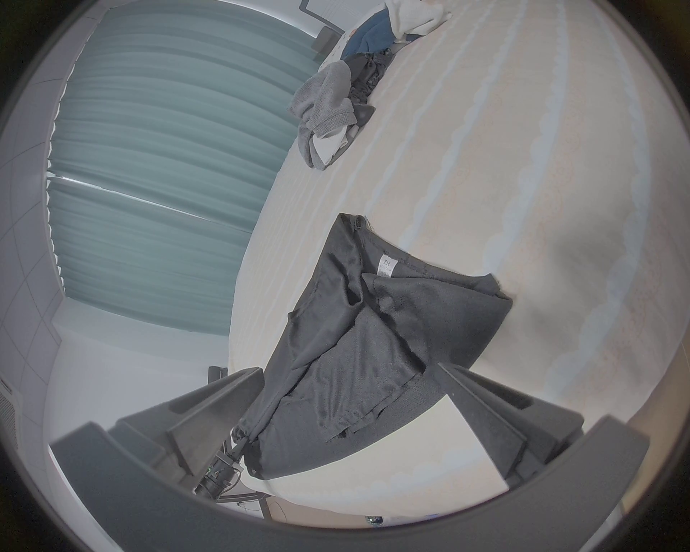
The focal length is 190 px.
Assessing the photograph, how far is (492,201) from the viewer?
0.104m

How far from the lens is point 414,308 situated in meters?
0.130

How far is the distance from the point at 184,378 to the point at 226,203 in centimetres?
236.0

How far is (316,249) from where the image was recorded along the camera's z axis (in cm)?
30.6

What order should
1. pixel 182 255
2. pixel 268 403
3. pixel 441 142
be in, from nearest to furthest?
pixel 441 142 → pixel 268 403 → pixel 182 255

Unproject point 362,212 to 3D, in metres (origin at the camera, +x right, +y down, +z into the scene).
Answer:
(0.022, -0.080, 0.227)

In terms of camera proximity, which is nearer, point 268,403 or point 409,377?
point 409,377

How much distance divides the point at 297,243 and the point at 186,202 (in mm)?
1561

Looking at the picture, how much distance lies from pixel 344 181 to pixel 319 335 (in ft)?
0.781

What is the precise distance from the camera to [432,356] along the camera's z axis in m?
0.110

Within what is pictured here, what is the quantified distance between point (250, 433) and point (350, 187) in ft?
1.887

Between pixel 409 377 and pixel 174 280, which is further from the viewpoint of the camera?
pixel 174 280

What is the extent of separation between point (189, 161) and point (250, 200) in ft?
1.983

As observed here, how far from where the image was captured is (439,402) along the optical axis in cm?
10.3

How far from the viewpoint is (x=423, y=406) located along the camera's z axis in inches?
4.20

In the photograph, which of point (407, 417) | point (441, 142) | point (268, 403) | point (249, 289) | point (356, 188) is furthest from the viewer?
point (249, 289)

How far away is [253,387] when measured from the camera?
0.255 feet

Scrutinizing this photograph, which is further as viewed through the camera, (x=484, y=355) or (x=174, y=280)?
(x=174, y=280)

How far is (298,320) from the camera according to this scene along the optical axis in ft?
0.862

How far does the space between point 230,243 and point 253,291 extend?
122.3 cm

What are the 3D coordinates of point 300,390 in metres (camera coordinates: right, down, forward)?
(-0.060, 0.157, 0.229)

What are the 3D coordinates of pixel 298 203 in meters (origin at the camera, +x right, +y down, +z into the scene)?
(-0.122, -0.191, 0.463)

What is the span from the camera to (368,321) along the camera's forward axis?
0.158 meters
